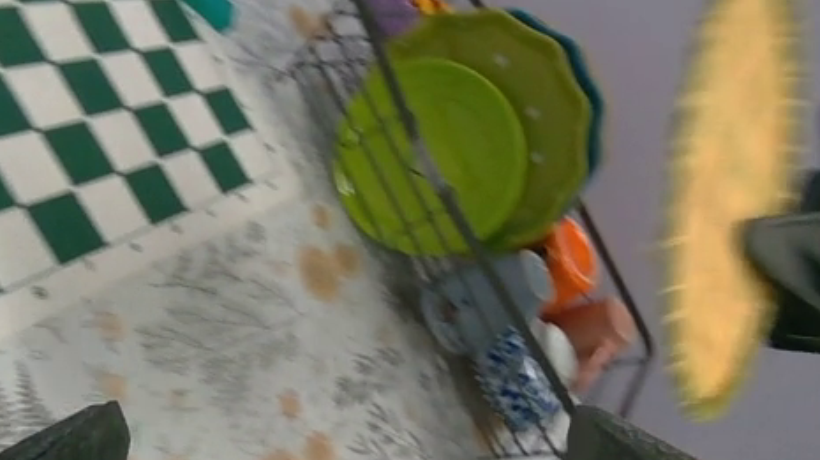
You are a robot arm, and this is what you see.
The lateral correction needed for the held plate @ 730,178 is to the right.
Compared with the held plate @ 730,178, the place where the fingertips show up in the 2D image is lower.
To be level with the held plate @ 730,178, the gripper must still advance 0.158 meters.
